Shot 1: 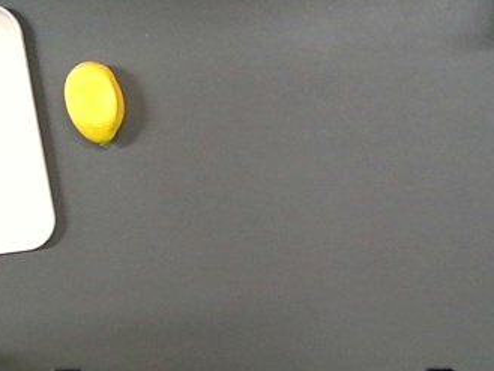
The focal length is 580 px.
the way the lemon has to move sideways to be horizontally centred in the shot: right.
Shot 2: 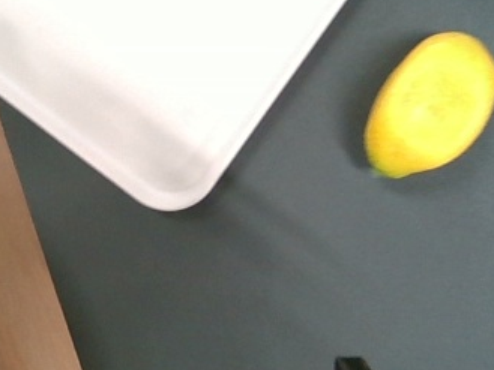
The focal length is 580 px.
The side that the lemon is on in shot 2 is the right.
